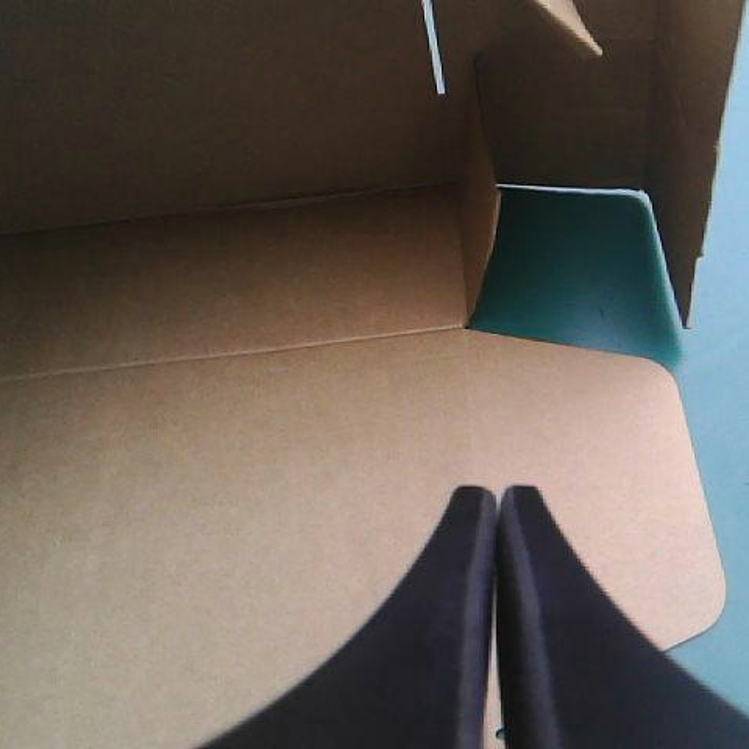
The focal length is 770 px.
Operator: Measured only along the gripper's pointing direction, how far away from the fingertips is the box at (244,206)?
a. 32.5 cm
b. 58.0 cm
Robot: a
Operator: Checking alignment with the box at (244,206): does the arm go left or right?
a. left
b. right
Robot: a
